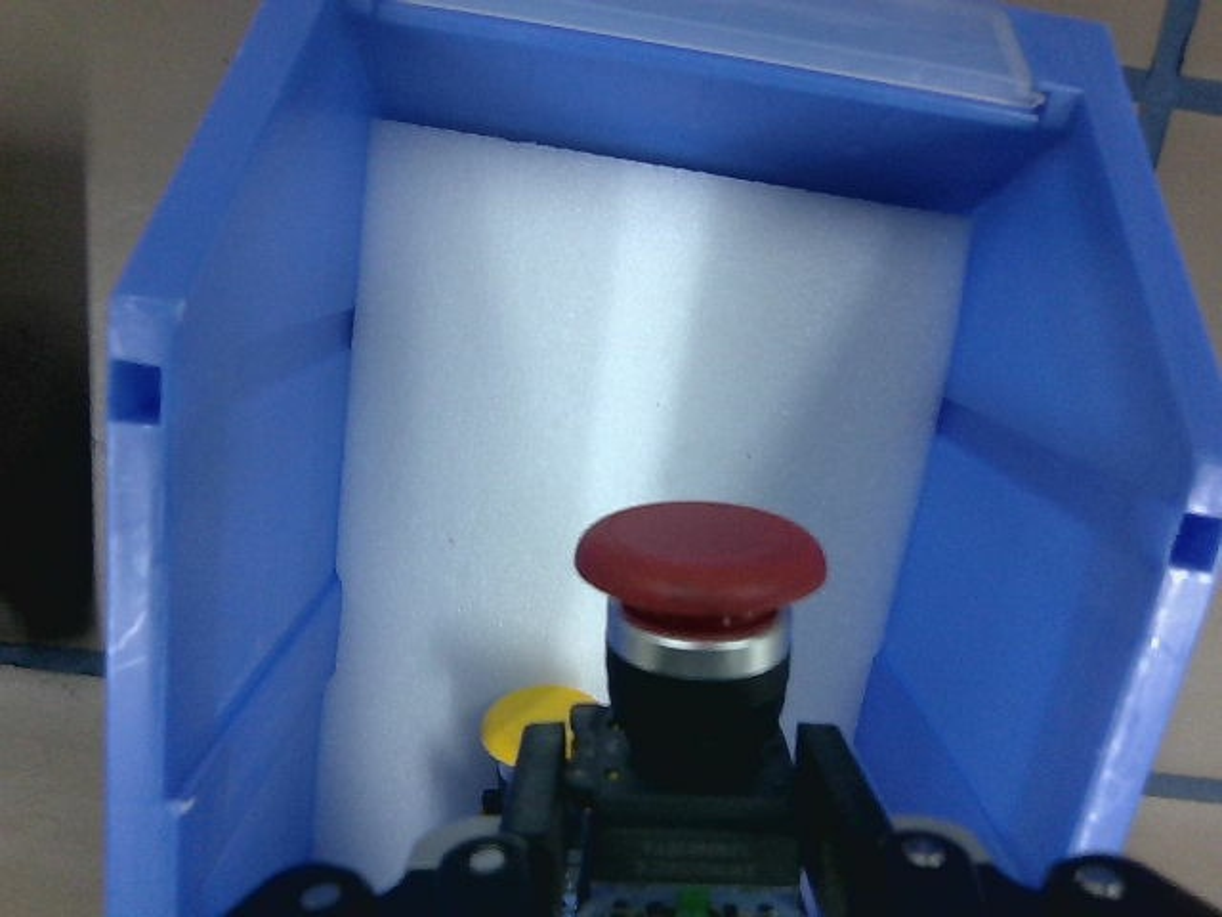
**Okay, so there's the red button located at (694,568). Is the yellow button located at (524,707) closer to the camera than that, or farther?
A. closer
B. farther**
B

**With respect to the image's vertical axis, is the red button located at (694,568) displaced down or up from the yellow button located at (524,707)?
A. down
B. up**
B

